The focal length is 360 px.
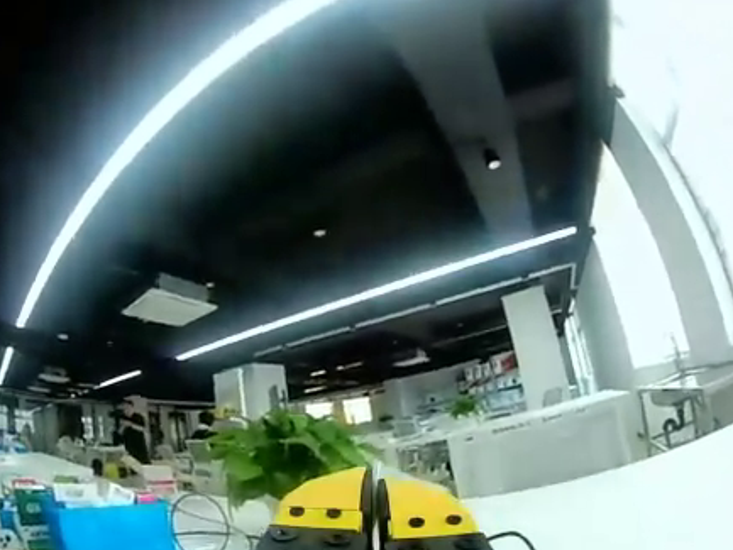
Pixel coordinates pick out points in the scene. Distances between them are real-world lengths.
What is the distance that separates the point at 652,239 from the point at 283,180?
277.3 cm

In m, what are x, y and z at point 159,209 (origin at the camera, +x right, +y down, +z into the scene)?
(-1.695, -0.567, 2.569)

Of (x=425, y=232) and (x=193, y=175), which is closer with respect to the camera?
(x=193, y=175)

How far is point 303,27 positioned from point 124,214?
2.08 meters

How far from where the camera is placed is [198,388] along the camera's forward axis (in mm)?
5088

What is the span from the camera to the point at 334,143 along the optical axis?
7.774 feet

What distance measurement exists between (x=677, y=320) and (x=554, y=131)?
172.4 centimetres

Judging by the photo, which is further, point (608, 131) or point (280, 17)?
point (608, 131)

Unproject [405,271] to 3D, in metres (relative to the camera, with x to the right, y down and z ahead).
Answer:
(0.440, -0.039, 4.052)

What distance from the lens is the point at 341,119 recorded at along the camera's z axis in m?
2.20

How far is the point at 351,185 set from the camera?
2.77 meters

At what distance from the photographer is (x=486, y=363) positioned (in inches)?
196.21

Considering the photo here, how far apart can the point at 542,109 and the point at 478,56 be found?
29.40 inches

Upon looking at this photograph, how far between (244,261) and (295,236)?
0.64m

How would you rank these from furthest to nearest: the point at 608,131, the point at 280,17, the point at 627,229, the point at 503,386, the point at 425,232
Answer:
the point at 503,386 → the point at 425,232 → the point at 627,229 → the point at 608,131 → the point at 280,17

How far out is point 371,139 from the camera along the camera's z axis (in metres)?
2.38

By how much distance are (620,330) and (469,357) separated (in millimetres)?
2309

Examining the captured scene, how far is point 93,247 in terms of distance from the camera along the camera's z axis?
2.73 m

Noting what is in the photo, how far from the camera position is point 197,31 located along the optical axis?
56.70 inches

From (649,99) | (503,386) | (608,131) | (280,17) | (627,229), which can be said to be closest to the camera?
(280,17)

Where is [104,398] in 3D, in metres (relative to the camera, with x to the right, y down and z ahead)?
(-5.041, 2.185, 5.175)

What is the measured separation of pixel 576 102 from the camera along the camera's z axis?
213.1cm

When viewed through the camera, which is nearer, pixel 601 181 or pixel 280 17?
pixel 280 17
